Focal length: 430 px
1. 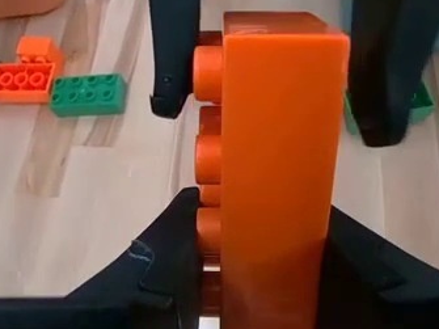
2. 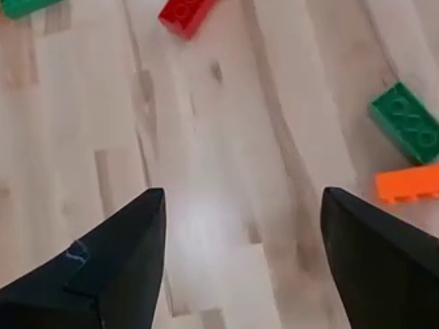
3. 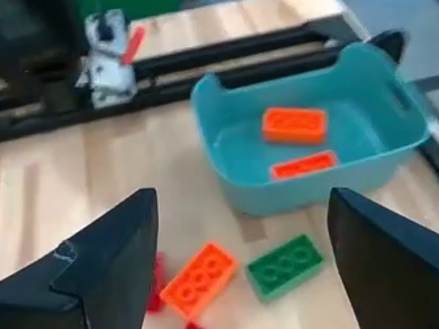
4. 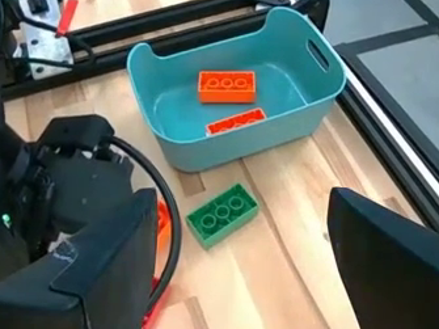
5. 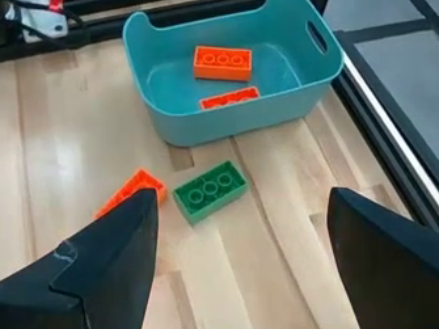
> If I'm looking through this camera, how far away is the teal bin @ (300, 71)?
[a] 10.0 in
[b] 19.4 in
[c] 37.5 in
[b] 19.4 in
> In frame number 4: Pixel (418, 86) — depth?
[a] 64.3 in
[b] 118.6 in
[a] 64.3 in
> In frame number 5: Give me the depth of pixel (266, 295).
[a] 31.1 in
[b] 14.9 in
[b] 14.9 in
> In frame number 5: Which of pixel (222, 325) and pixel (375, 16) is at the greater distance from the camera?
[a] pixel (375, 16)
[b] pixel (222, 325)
[a] pixel (375, 16)
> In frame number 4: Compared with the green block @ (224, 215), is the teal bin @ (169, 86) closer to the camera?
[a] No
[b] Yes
[a] No
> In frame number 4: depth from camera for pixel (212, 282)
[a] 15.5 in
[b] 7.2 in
[a] 15.5 in
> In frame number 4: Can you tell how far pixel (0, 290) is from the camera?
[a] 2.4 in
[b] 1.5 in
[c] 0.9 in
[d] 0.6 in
[a] 2.4 in
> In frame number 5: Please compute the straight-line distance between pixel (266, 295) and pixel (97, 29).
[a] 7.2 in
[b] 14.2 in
[b] 14.2 in
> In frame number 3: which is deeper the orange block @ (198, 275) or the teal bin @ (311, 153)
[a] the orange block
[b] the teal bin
[b] the teal bin
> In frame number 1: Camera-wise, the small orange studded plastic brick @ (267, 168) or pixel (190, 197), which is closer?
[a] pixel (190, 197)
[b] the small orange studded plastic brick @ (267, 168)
[b] the small orange studded plastic brick @ (267, 168)
